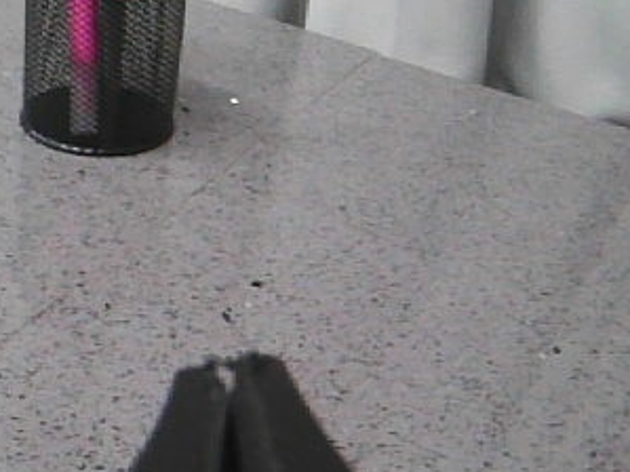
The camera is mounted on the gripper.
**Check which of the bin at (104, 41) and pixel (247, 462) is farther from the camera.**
That would be the bin at (104, 41).

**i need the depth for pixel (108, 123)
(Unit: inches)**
Estimated at 20.0 inches.

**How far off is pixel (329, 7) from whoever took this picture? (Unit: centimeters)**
Around 70.9 centimeters.

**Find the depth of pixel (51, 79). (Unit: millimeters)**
Somewhere near 502 millimeters.

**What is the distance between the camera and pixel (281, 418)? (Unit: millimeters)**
98 millimeters or so.

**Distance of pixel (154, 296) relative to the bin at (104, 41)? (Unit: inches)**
Close to 5.5 inches.

